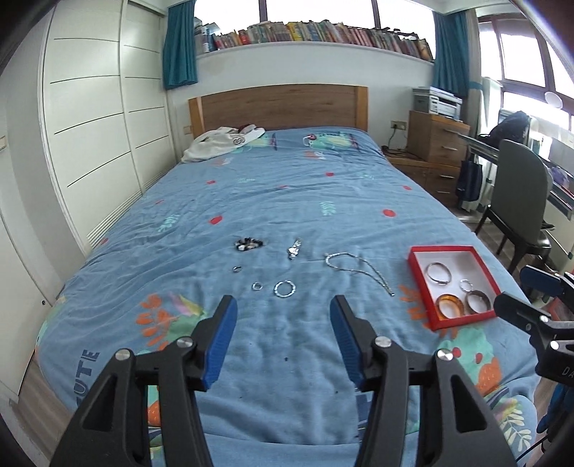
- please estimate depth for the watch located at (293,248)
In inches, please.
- ~20.9 inches
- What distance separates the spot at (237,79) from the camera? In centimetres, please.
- ~150.8 centimetres
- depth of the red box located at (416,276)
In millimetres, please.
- ~416 millimetres
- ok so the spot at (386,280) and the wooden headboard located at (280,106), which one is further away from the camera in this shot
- the wooden headboard located at (280,106)
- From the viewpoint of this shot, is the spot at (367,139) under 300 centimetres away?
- yes
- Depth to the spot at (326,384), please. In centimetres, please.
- ~27.4 centimetres
